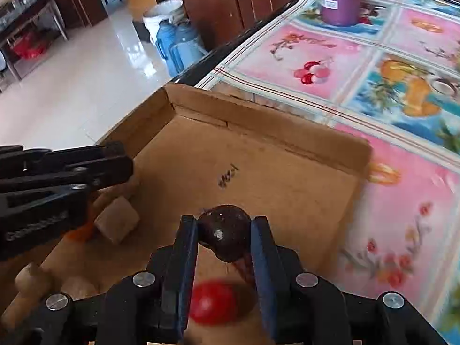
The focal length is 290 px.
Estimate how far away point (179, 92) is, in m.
0.277
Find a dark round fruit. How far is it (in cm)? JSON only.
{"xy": [225, 231], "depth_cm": 12.5}
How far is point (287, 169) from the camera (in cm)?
22.6
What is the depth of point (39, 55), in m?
3.101
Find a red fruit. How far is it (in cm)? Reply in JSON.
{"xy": [212, 302], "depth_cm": 14.5}
